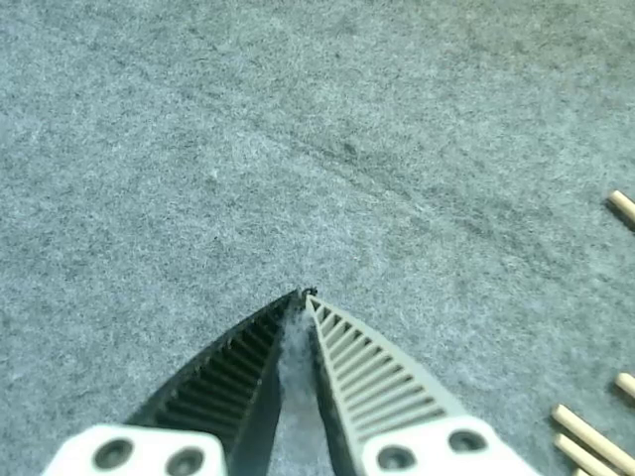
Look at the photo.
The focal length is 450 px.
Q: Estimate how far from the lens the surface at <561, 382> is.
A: It's about 16.4 centimetres away.
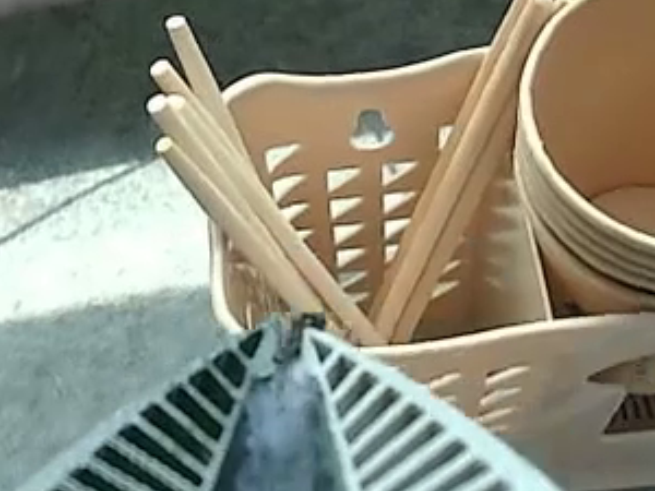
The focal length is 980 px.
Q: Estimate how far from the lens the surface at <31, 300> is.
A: It's about 39.0 centimetres away.
